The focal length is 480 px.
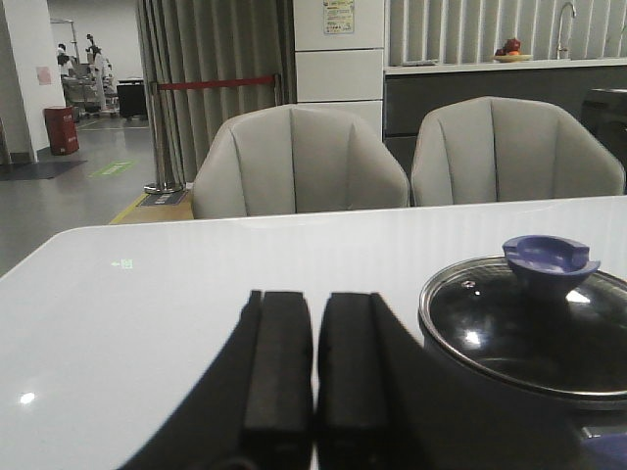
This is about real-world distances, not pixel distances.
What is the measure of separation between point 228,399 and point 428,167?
1.065 metres

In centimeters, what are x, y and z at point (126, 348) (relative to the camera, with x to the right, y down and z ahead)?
(-19.3, 13.7, 50.3)

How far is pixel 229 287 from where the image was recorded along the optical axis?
0.629 metres

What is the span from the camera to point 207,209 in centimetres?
98.3

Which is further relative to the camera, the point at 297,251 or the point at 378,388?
the point at 297,251

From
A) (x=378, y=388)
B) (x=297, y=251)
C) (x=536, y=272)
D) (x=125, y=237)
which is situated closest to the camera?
(x=378, y=388)

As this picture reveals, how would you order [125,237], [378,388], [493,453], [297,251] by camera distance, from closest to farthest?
1. [493,453]
2. [378,388]
3. [297,251]
4. [125,237]

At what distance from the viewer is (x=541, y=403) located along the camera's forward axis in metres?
0.276

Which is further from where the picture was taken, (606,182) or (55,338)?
(606,182)

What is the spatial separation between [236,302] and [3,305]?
0.958 ft

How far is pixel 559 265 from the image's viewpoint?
0.332 metres

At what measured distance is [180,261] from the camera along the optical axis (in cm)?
72.0

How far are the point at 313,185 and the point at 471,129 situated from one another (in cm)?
41.5

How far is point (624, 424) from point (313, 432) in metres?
0.264

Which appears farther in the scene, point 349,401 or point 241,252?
point 241,252

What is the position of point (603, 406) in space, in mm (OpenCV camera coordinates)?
(159, 105, 267)

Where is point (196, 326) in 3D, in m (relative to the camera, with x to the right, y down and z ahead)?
(-0.130, 0.123, 0.537)

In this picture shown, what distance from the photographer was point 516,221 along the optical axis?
2.729 ft

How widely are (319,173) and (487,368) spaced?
0.851 meters

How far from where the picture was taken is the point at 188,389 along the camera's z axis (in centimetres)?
43.4

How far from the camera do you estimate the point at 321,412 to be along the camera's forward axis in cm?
8.0

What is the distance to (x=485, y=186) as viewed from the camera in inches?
46.63

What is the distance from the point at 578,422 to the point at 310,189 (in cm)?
88.8
